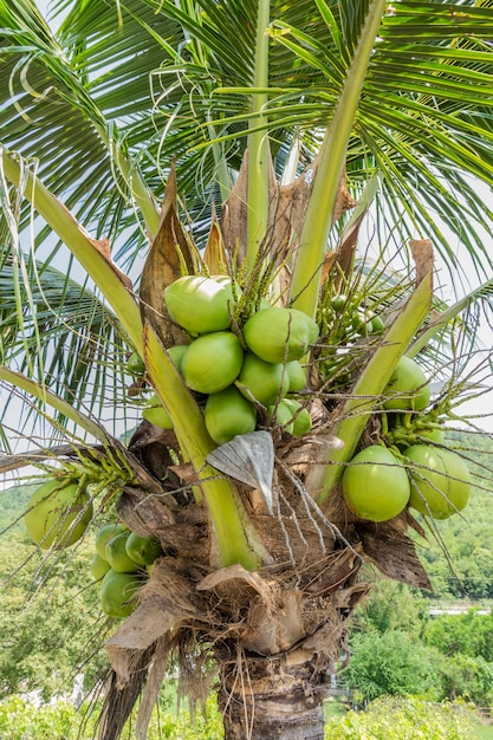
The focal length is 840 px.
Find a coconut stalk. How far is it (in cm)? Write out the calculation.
Pixel: (368, 391)
Opposite edges: (313, 495), (429, 271)
Span in pixels = √((429 - 313)² + (495 - 271)²) = 252 px
True span ≈ 76.3 cm
Depth = focal length · true span / span in pixels = 840 · 76.3 / 252 = 254.3 cm
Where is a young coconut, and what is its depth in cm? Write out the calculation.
Pixel: (375, 485)
Opposite edges: (370, 445), (381, 520)
Span in pixels = √((381 - 370)² + (520 - 445)²) = 76 px
True span ≈ 21.9 cm
Depth = focal length · true span / span in pixels = 840 · 21.9 / 76 = 242.1 cm
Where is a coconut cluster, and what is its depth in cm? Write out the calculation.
Pixel: (238, 359)
Opposite edges: (177, 279), (294, 435)
Span in pixels = √((294 - 177)² + (435 - 279)²) = 195 px
True span ≈ 50.7 cm
Depth = focal length · true span / span in pixels = 840 · 50.7 / 195 = 218.4 cm
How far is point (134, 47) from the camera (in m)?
3.20
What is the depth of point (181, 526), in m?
2.57
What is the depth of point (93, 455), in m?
2.58
